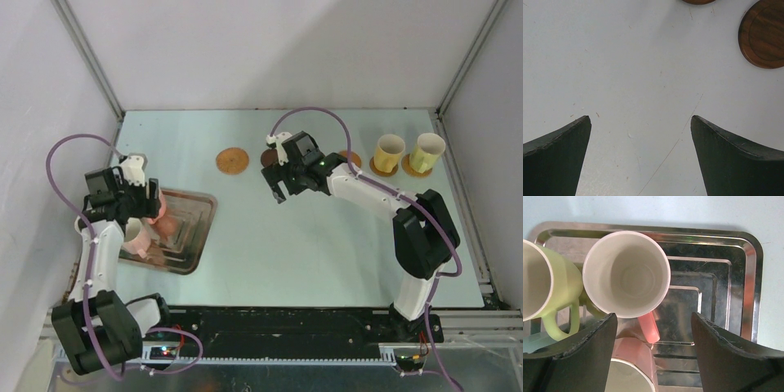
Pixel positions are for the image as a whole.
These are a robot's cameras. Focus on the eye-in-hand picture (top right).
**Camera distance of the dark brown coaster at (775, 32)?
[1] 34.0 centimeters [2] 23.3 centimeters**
[2] 23.3 centimeters

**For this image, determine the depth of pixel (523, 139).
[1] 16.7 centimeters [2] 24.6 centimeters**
[2] 24.6 centimeters

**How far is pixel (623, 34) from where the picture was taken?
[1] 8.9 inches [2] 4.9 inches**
[1] 8.9 inches

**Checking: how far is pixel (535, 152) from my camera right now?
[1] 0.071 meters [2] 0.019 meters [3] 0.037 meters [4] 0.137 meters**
[1] 0.071 meters

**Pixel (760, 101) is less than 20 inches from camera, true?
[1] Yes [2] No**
[1] Yes

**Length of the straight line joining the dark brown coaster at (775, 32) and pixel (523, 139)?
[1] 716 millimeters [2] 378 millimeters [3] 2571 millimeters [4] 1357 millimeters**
[2] 378 millimeters

